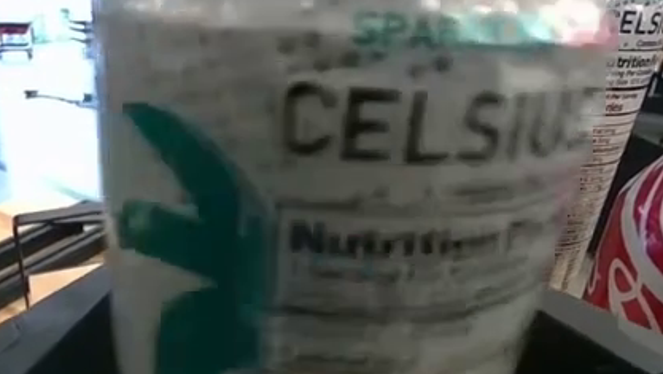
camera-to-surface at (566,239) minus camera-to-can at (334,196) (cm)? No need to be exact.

about 12 cm

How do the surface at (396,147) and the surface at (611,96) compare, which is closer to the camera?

the surface at (396,147)

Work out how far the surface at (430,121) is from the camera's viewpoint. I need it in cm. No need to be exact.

about 5 cm

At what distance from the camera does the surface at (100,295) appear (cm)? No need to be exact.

about 8 cm

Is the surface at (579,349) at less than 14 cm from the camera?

yes

